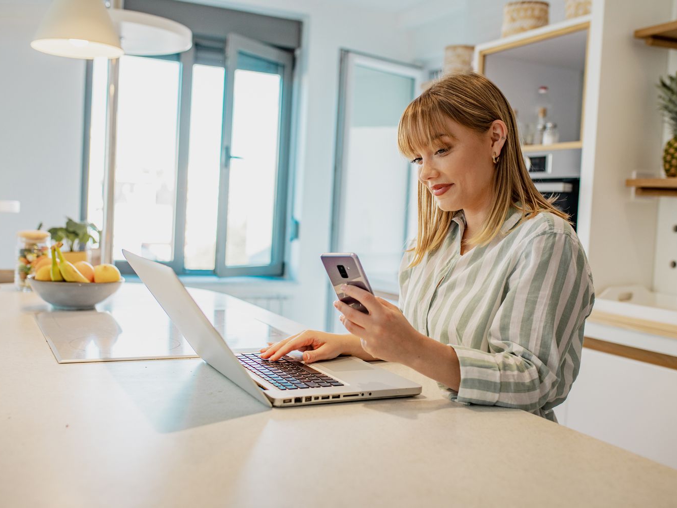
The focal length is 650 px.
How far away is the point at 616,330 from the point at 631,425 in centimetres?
32

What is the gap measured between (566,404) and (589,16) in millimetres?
1479

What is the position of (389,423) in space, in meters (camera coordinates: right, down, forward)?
(0.07, 0.23, 0.90)

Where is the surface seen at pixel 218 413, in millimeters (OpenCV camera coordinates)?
(-169, 224, 906)

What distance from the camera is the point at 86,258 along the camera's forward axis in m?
2.21

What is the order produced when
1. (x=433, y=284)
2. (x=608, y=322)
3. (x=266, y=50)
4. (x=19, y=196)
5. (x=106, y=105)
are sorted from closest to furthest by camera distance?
(x=433, y=284) < (x=608, y=322) < (x=106, y=105) < (x=19, y=196) < (x=266, y=50)

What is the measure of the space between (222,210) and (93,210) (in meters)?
0.77

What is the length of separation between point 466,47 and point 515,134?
88.2 inches

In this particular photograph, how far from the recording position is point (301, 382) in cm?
102

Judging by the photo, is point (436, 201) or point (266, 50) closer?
point (436, 201)

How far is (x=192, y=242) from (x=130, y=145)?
2.38ft

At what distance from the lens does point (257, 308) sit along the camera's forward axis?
6.41ft

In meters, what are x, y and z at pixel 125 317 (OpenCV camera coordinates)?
(-0.56, 0.17, 1.70)

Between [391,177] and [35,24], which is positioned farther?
[391,177]

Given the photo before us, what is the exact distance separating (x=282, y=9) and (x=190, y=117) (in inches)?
35.2

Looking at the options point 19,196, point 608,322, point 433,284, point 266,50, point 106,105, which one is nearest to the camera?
point 433,284

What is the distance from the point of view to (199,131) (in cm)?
414

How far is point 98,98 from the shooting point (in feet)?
12.7

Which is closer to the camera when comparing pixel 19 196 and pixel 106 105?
pixel 106 105

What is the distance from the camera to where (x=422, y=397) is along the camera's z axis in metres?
1.06

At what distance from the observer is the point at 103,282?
1777 mm

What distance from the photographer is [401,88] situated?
15.0 feet

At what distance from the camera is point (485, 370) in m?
1.01
